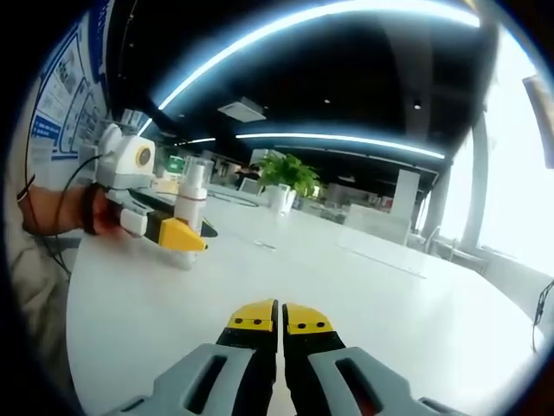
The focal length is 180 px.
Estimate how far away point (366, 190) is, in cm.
486.5
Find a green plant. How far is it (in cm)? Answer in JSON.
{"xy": [290, 173], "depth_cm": 90.8}
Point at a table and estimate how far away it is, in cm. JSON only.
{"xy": [363, 295], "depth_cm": 23.3}
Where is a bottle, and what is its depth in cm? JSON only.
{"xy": [190, 204], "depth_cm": 16.7}
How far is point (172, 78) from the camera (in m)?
2.409
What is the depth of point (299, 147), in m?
4.824
